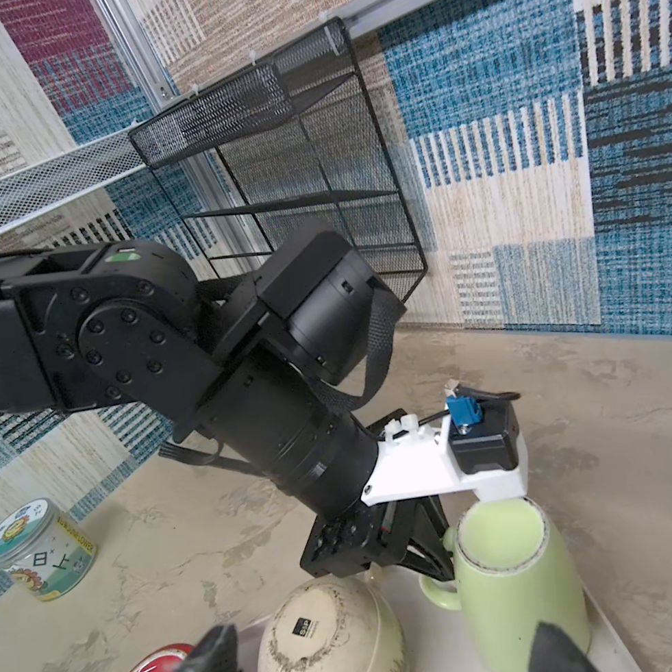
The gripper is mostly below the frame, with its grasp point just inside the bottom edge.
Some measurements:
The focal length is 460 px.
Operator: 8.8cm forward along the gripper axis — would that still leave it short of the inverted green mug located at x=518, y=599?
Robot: yes
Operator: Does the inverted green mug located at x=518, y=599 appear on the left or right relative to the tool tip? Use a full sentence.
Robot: To grasp the inverted green mug located at x=518, y=599, the jaws have to slide right.
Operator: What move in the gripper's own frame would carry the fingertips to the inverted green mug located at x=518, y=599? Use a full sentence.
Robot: The hand-frame displacement from the fingertips to the inverted green mug located at x=518, y=599 is 8.0cm right, 13.4cm down and 12.7cm forward.
